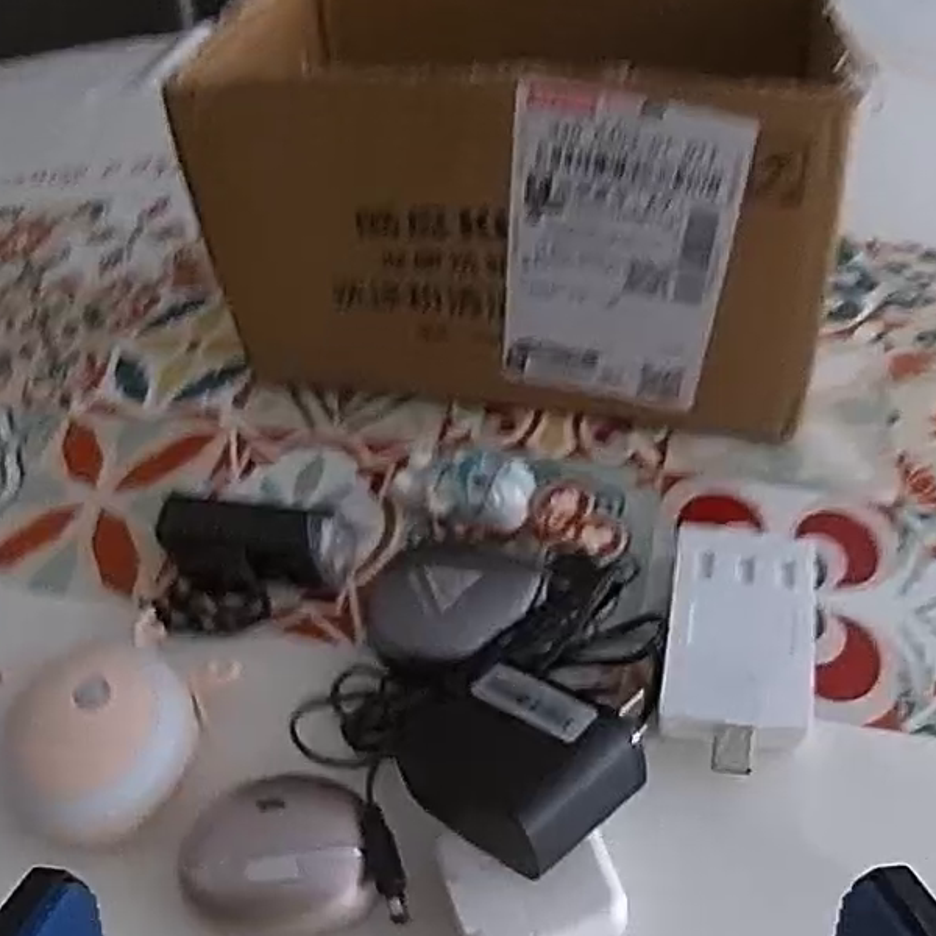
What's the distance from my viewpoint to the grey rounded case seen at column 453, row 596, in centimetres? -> About 31 cm
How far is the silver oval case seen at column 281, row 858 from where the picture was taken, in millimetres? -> About 259 mm
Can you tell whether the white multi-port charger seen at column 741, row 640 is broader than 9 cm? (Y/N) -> N
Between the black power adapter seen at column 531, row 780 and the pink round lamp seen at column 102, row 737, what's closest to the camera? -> The black power adapter
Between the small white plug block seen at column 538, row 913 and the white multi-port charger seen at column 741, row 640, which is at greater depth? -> The white multi-port charger
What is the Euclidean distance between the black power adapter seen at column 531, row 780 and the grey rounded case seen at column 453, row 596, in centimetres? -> About 9 cm
